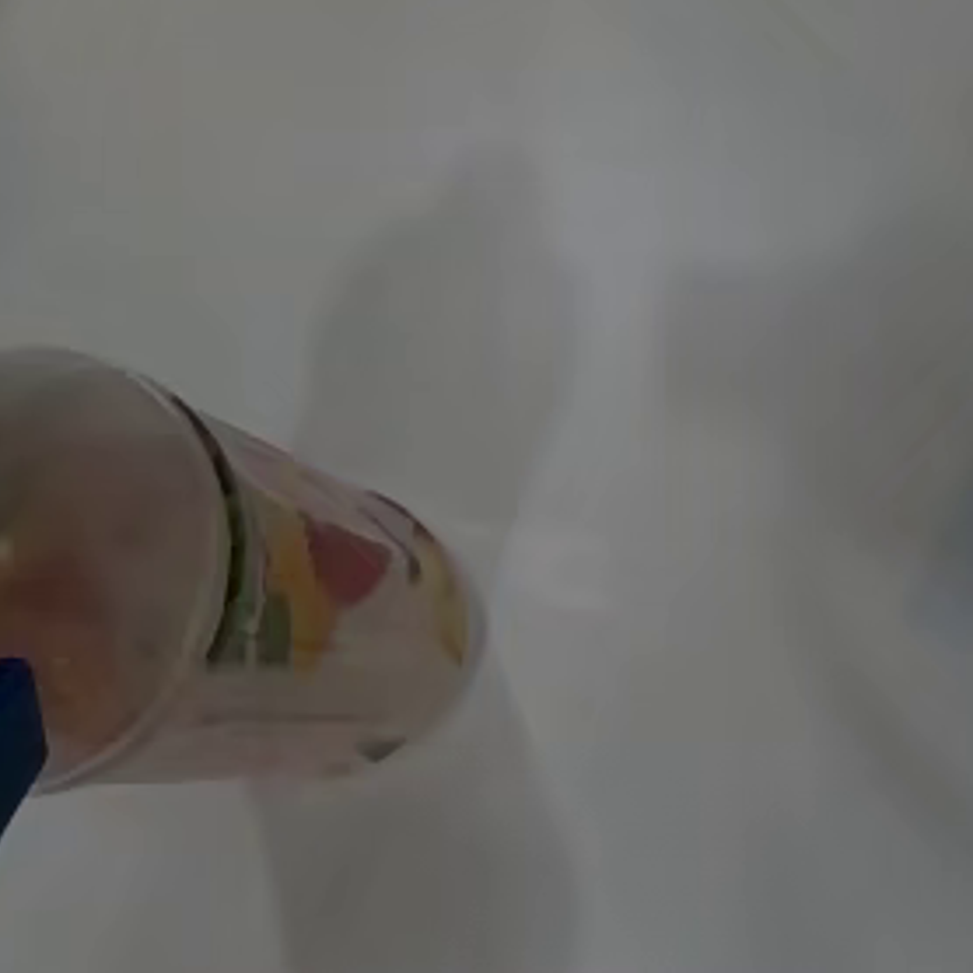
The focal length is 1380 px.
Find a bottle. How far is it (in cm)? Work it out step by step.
Pixel: (187, 579)
Edges: (108, 365), (108, 782)
Size in the image = 782 - 365 = 417 px
Physical size ≈ 6.2 cm
Depth = focal length × physical size / size in the image = 1380 × 6.2 / 417 = 20.5 cm
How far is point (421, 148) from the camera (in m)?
0.38
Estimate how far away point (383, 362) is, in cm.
36.7
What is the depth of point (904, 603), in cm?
32.1
